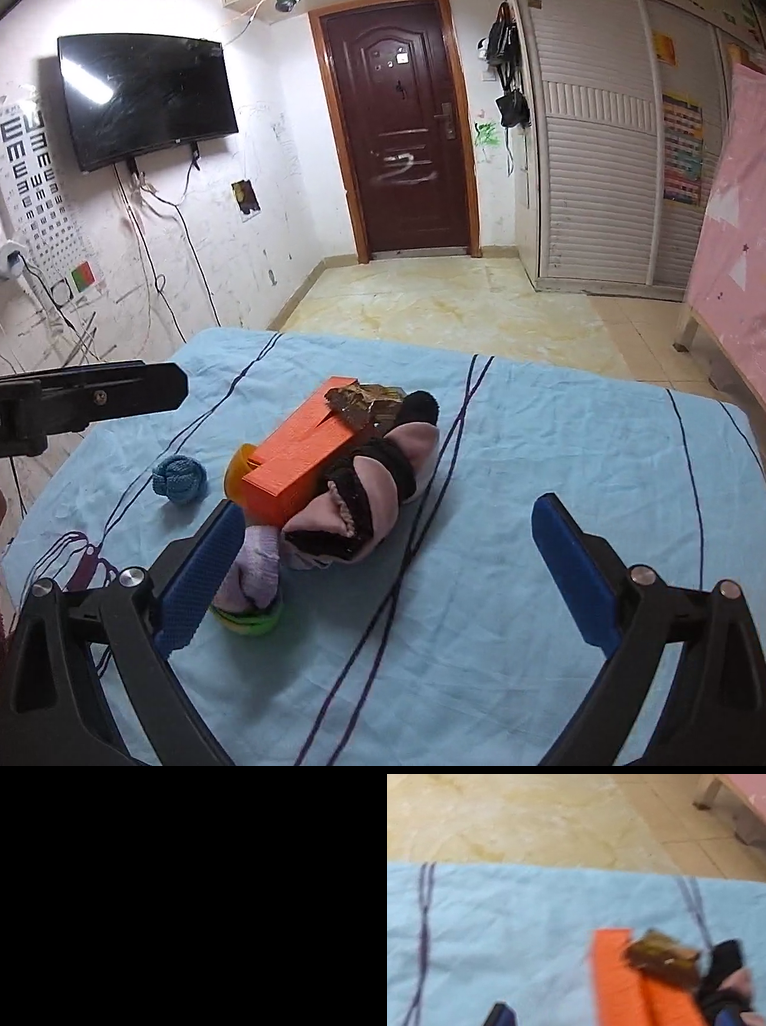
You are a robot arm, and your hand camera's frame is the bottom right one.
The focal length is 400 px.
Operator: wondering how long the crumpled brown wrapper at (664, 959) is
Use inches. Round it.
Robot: 2 inches
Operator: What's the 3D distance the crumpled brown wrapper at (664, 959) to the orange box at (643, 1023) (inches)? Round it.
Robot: 2 inches
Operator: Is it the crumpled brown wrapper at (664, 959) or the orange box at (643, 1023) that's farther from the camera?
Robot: the crumpled brown wrapper
